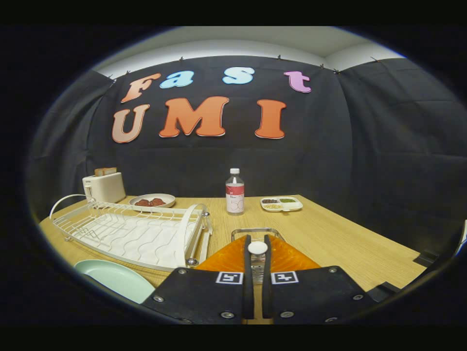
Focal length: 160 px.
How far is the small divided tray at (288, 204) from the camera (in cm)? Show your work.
True span ≈ 16.4 cm
Edge pixels: (260, 204), (301, 204)
Span in the image = 301 - 260 = 41 px
Depth = focal length * true span / span in the image = 160 * 16.4 / 41 = 64.0 cm
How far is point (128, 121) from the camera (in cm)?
64.1
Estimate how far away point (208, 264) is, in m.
0.085
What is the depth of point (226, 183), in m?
0.515
